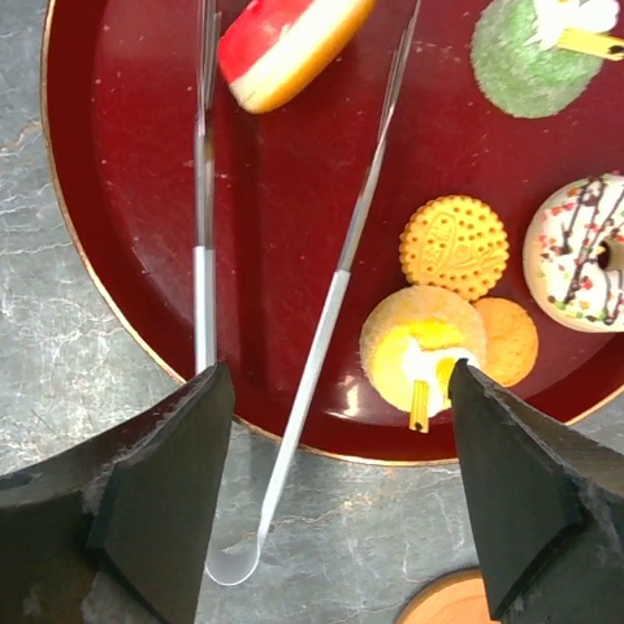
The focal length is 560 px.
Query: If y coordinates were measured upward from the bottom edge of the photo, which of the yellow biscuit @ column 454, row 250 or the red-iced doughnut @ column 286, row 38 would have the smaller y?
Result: The yellow biscuit.
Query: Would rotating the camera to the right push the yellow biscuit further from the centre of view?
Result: No.
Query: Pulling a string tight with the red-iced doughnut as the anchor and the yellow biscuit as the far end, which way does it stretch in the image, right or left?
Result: Right.
